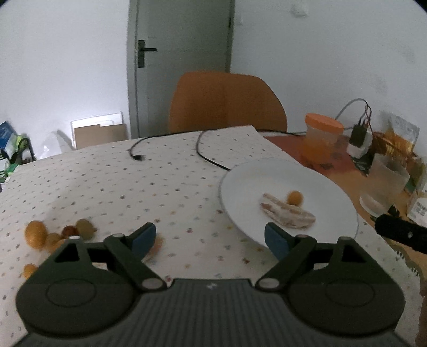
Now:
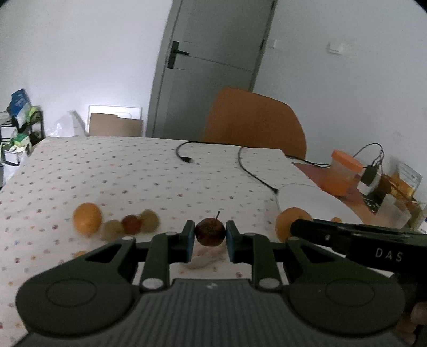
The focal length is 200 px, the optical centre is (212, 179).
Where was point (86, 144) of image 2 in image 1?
[50, 163]
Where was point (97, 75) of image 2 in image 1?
[72, 91]
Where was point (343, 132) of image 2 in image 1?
[325, 95]
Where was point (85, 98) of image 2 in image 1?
[66, 115]
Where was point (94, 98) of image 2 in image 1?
[75, 114]
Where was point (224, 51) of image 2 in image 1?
[192, 38]
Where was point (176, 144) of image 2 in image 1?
[132, 143]
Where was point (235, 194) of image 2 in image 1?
[183, 185]
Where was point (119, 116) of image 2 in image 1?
[101, 125]
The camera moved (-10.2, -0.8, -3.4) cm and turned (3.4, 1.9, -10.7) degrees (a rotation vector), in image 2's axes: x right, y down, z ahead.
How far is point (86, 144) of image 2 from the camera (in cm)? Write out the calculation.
In image 1: (50, 163)
Lens distortion: too large to triangulate
Estimated depth ≈ 38.2 cm
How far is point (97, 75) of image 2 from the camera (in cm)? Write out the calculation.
In image 1: (72, 91)
Lens distortion: too large to triangulate
Estimated depth ≈ 121.6 cm
